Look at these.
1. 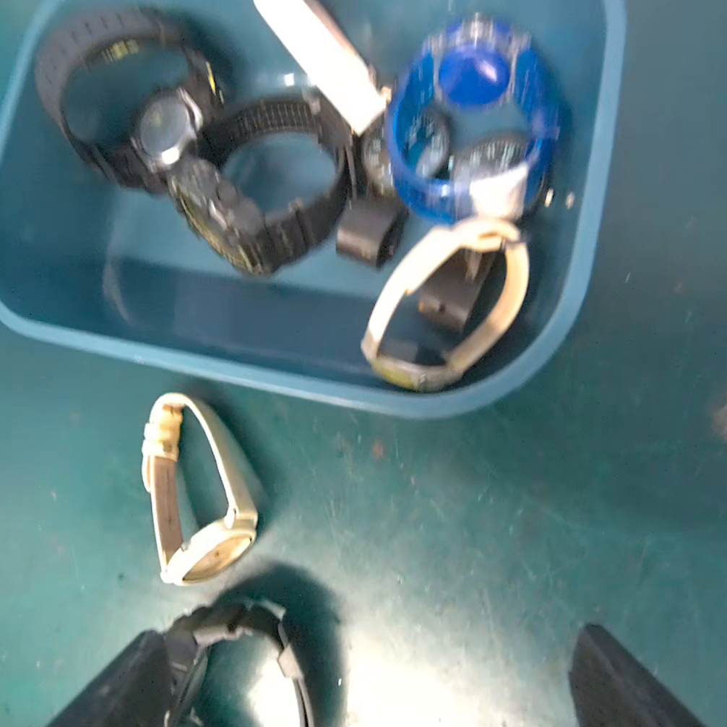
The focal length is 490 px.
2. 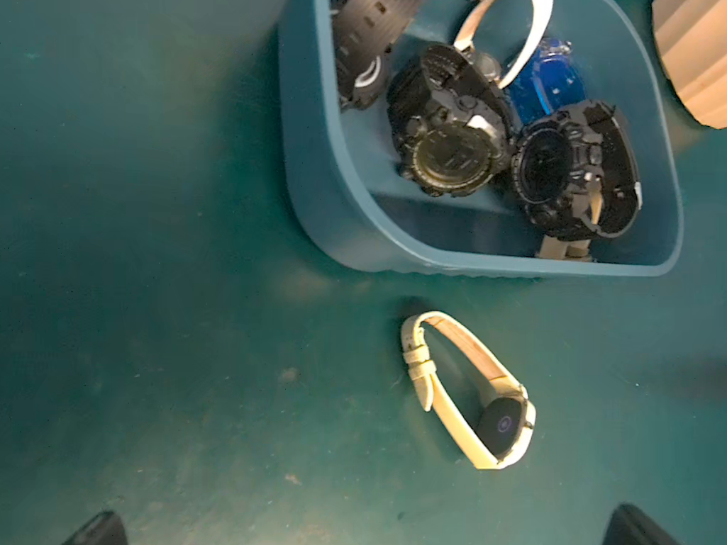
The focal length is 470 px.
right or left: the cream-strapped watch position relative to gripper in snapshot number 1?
Left
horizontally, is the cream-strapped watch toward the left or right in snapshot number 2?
Right
